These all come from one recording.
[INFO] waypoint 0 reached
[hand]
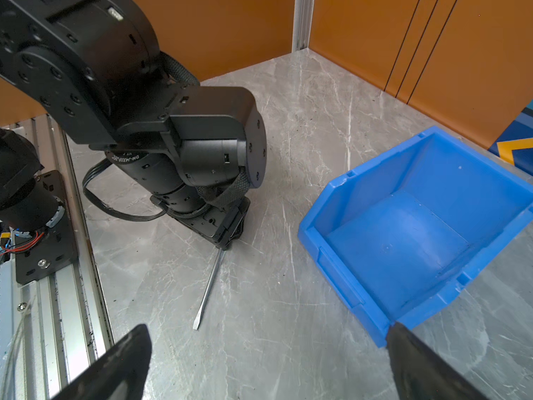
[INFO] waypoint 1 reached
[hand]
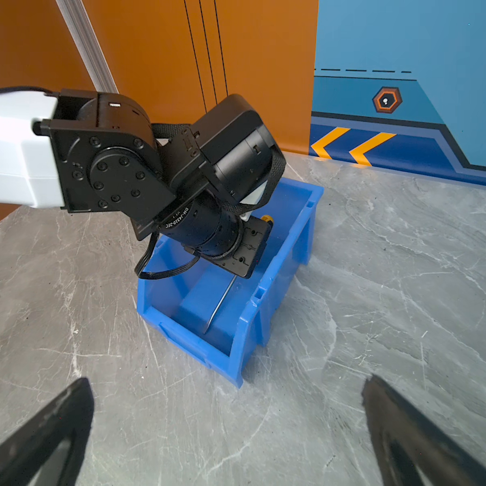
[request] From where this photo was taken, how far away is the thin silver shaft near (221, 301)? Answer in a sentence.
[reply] The camera is separated from the thin silver shaft near (221, 301) by 399 mm.
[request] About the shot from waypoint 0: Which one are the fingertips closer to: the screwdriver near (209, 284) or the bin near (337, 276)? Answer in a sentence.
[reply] From the fingertips, the nearer of the screwdriver near (209, 284) and the bin near (337, 276) is the bin.
